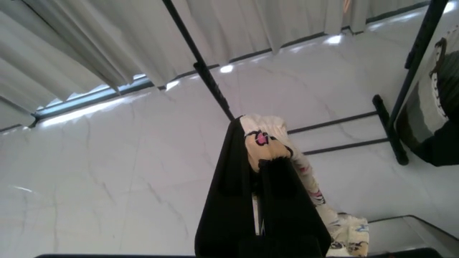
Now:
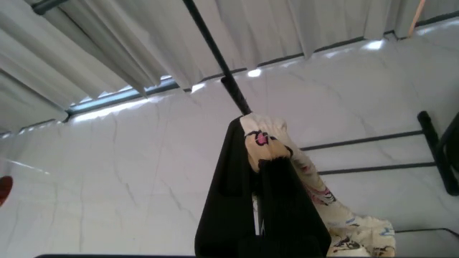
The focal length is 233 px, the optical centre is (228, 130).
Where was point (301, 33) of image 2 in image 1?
[268, 29]
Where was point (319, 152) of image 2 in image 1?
[291, 136]
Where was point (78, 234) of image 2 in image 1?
[52, 239]
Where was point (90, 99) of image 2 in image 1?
[60, 101]
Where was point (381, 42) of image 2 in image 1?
[340, 37]
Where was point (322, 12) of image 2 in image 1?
[285, 10]
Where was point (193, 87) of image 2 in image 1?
[168, 84]
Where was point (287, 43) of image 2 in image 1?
[256, 39]
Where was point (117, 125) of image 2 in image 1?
[90, 127]
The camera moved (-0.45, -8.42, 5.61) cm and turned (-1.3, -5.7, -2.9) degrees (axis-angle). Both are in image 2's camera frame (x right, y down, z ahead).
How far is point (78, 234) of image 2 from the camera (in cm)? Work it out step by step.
In image 1: (52, 239)
Lens distortion: small
Corrected for the turn = (52, 239) rotated by (1.3, 5.7, 2.9) degrees = (83, 218)
Parallax in y = 218 - 234 = -16 px
Pixels from centre = 218 - 130 = 88 px
Depth = (focal length * move down - pixels from centre * move ahead) / parallax = (233 * (-8.42) - 88 * 5.61) / (-16) = (-1961.86 - 493.68) / (-16) = -2455.54 / (-16) = 153.5 cm
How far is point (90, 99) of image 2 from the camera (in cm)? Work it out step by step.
In image 1: (60, 101)
Lens distortion: small
Corrected for the turn = (60, 101) rotated by (1.3, 5.7, 2.9) degrees = (94, 90)
Parallax in y = 90 - 99 = -9 px, too small to triangulate
Estimated depth ~ 217.8 cm
